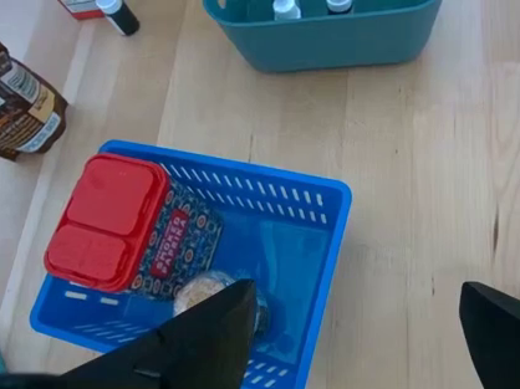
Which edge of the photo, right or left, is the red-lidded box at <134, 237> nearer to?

left

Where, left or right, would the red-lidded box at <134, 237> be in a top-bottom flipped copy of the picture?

left

